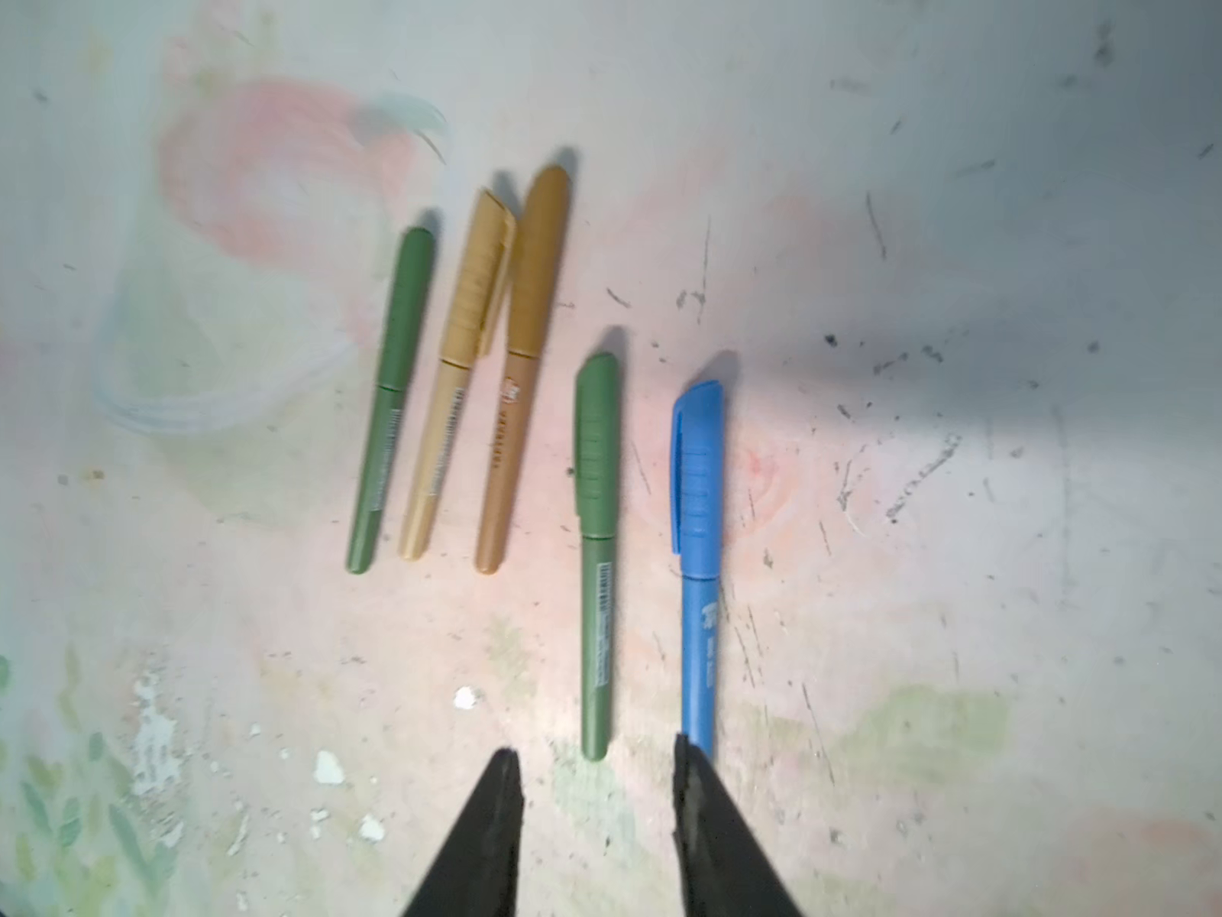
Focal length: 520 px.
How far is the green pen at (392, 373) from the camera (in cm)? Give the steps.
True size ~ 13.8 cm
Opposite edges: (354, 572), (421, 228)
Size in the image = sqrt((421 - 354)**2 + (572 - 228)**2) = 350 px
Distance from the camera = focal length * true size / size in the image = 520 * 13.8 / 350 = 20.5 cm
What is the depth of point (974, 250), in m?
0.140
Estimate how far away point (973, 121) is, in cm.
13.7
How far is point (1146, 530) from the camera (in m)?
0.132
